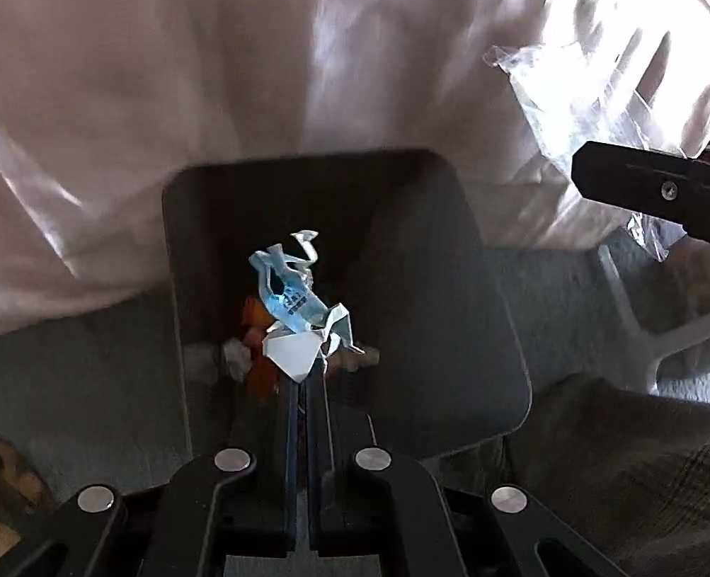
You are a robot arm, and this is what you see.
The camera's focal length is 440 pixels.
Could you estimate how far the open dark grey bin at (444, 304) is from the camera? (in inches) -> 12.1 in
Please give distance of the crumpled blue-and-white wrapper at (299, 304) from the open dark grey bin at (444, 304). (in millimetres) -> 196 mm
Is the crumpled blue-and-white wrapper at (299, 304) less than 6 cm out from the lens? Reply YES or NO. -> NO
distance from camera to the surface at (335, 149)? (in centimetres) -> 25.6 cm
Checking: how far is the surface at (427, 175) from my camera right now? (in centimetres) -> 29.1 cm
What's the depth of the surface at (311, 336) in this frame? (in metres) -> 0.118 m
